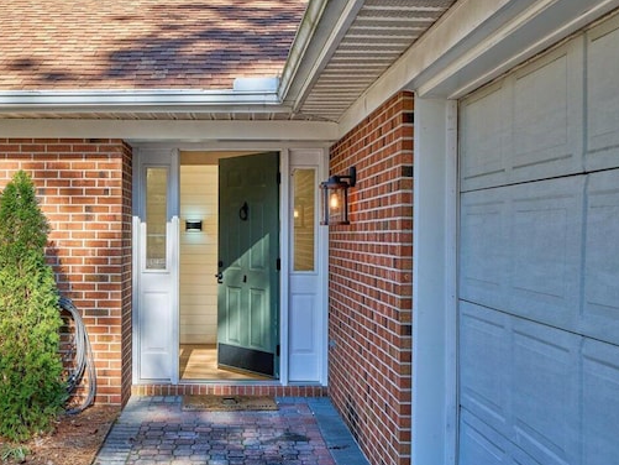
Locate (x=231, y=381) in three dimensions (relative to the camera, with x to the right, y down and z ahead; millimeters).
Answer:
(-719, 1373, 5170)

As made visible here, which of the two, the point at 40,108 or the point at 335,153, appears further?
the point at 335,153

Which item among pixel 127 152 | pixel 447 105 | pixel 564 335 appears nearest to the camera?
pixel 564 335

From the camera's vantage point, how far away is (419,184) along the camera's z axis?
304 cm

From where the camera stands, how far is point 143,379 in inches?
201

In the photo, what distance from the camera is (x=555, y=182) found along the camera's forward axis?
2.19 metres

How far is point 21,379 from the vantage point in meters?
3.82

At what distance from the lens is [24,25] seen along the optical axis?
16.8ft

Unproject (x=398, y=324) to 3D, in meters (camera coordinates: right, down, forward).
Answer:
(0.48, 0.50, 3.12)

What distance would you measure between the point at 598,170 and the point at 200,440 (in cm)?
318

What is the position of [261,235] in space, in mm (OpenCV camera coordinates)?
(-464, 29, 5397)

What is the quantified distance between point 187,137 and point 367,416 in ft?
8.51

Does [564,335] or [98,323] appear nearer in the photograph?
[564,335]

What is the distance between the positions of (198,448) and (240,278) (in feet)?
6.72

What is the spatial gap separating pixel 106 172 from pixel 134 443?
6.92 ft

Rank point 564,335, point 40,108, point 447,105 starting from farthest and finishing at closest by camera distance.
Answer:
point 40,108 > point 447,105 > point 564,335

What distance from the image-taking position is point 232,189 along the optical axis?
18.9ft

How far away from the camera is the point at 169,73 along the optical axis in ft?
14.1

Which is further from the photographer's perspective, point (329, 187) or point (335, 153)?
point (335, 153)

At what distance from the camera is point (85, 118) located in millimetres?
4419

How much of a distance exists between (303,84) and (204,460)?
8.16 feet

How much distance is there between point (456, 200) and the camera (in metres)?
3.04

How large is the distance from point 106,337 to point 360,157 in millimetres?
2499
